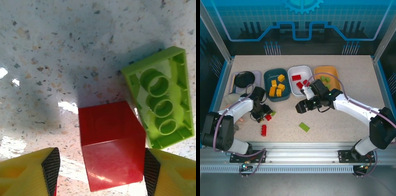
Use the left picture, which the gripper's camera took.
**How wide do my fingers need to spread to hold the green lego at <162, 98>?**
3.0 cm

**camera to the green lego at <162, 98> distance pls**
9.1 cm

